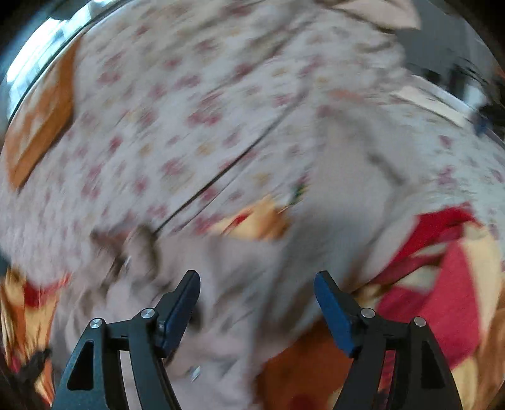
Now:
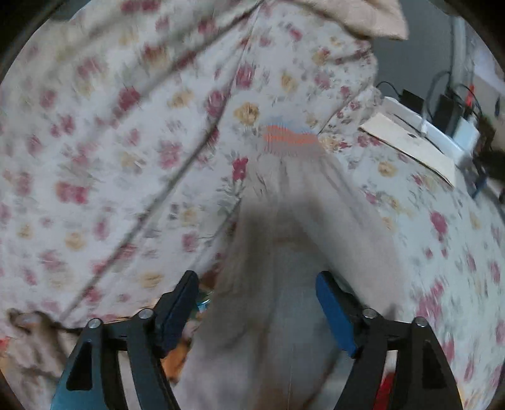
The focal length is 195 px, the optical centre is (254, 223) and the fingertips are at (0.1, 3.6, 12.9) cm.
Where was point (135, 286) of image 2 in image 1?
[247, 185]
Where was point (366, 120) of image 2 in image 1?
[398, 90]
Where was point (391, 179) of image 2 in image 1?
[412, 119]
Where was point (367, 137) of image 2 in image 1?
[397, 99]
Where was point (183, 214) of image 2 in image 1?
[293, 132]
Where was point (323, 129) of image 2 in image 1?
[368, 95]
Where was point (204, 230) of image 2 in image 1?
[303, 144]
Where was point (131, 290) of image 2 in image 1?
[243, 189]
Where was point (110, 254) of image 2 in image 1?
[237, 156]
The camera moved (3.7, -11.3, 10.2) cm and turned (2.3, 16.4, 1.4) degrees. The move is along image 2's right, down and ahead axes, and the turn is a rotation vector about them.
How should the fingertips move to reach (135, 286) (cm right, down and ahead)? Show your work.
In image 1: (247, 185)
Lens distortion: too large to triangulate
Depth ≈ 17.2 cm
Right of the camera ≈ -12.7 cm
Down from the camera ≈ 6.8 cm
Offset = (right, down, depth) − fingertips = (-12.7, 6.8, 17.2) − (0.1, 3.6, 12.9) = (-12.8, 3.2, 4.3) cm
Would closing now pinch that exact spot? no
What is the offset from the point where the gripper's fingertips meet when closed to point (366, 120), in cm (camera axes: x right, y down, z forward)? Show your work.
In image 1: (398, 90)
Lens distortion: too large to triangulate
Depth ≈ 22.4 cm
Right of the camera ≈ 16.6 cm
Down from the camera ≈ -15.3 cm
Offset = (right, down, depth) − fingertips = (16.6, -15.3, 22.4) − (0.1, 3.6, 12.9) = (16.5, -18.9, 9.5) cm
Would closing now pinch that exact spot? no
